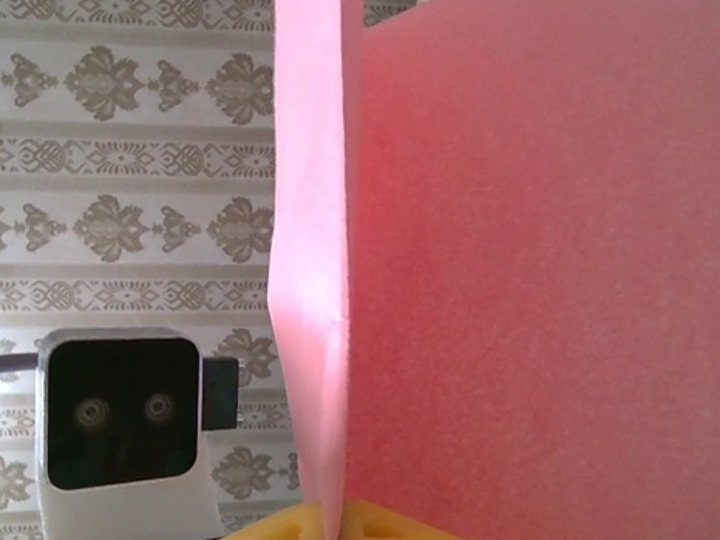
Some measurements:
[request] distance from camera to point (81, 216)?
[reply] Point (81, 216) sits about 595 millimeters away.
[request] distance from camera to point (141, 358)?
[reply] Point (141, 358) sits about 164 millimeters away.
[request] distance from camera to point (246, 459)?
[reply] Point (246, 459) sits about 678 millimeters away.
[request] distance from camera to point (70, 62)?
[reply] Point (70, 62) sits about 567 millimeters away.
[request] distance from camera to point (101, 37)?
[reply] Point (101, 37) sits about 569 millimeters away.
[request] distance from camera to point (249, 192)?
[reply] Point (249, 192) sits about 623 millimeters away.
